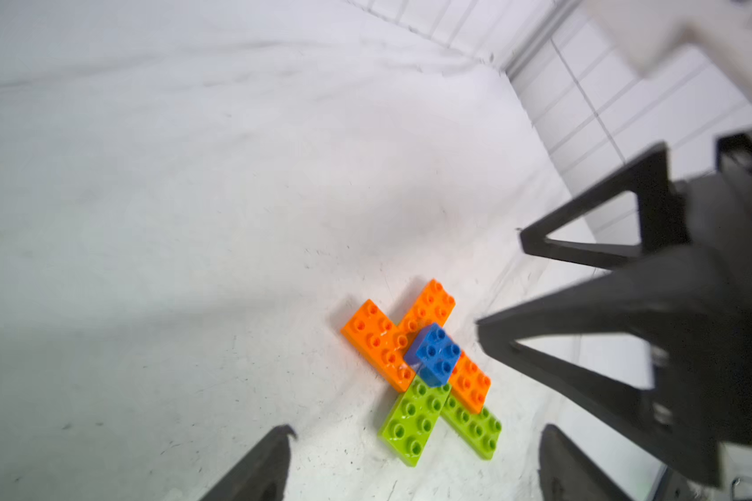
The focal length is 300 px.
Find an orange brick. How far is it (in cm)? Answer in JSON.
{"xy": [469, 382], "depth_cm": 24.5}
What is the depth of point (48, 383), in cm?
13.8
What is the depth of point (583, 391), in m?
0.106
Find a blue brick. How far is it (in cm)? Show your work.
Position in the image: (434, 352)
Edges: (416, 337), (451, 374)
Size in the image = sqrt((451 - 416)^2 + (374 - 337)^2) = 51 px
Real size: about 3.6 cm
Distance = focal length * real size / size in the image = 300 * 3.6 / 51 = 21.2 cm
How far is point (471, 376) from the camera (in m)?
0.250
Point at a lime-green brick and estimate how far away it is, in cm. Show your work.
Position in the image: (407, 428)
Edges: (392, 407), (433, 427)
Size in the image = sqrt((433 - 392)^2 + (427 - 407)^2) = 46 px
Real size: about 3.3 cm
Distance = focal length * real size / size in the image = 300 * 3.3 / 46 = 21.5 cm
